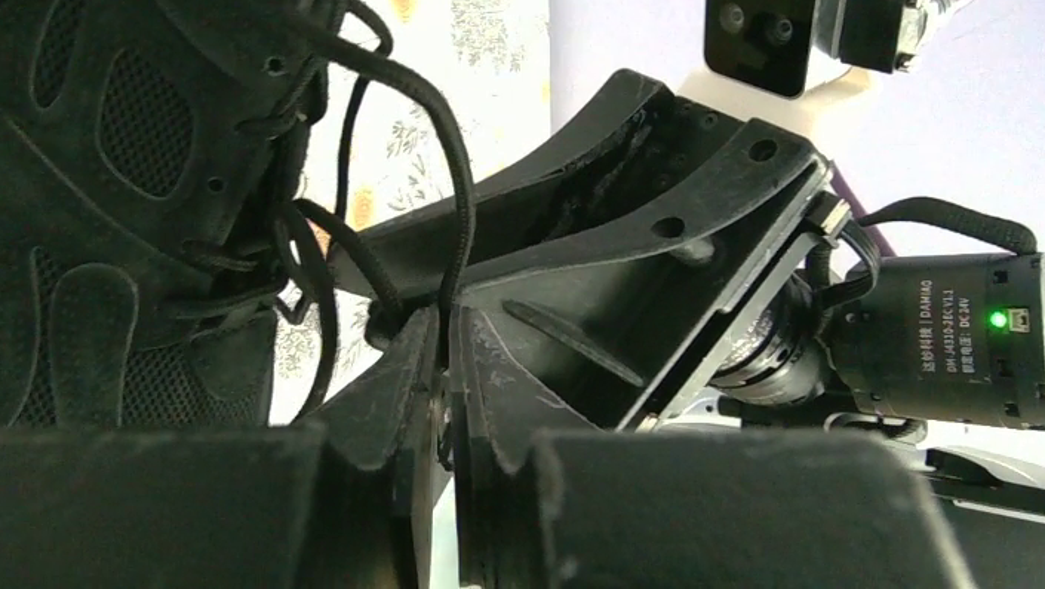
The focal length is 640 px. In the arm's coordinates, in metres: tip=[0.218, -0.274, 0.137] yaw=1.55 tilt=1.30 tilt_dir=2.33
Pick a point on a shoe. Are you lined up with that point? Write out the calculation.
Shoe: at (83, 21)
Where the gripper would land, going straight down: (267, 301)
Error right in the image: about -0.044 m
Error up in the image: about 0.063 m
Image right, in the arm's axes = (cos(yaw), sin(yaw)) = (cos(1.55), sin(1.55)) = (0.021, 1.000)
Image up, in the arm's axes = (-sin(yaw), cos(yaw)) = (-1.000, 0.021)
Move = error right * image right + error up * image up = -0.044 * (0.021, 1.000) + 0.063 * (-1.000, 0.021) = (-0.064, -0.043) m
New position = tip + move = (0.218, -0.274) + (-0.064, -0.043) = (0.154, -0.317) m
Length of the move = sqrt((-0.064)^2 + (-0.043)^2) = 0.077 m
Lined up (within 0.02 m)? 0.077 >= 0.02, so no
